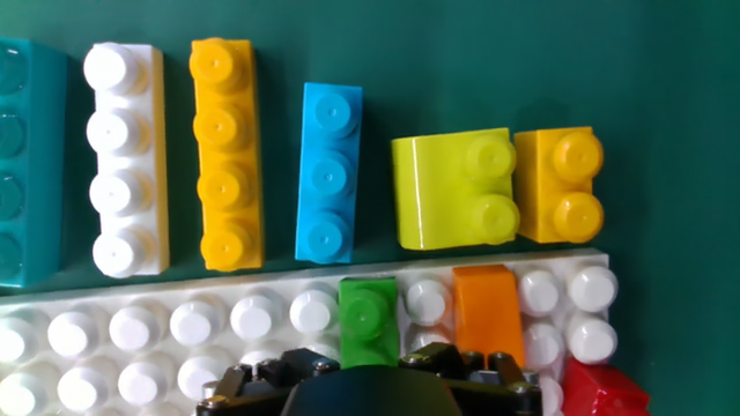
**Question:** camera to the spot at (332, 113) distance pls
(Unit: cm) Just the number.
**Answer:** 26.0

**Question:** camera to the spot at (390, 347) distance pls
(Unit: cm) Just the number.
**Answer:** 29.6

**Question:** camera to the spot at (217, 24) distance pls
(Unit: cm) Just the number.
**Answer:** 30.7

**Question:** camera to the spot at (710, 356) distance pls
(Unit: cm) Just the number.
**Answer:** 35.5

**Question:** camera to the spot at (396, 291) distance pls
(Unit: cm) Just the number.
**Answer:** 29.7

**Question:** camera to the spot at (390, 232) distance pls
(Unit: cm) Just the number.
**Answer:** 32.8

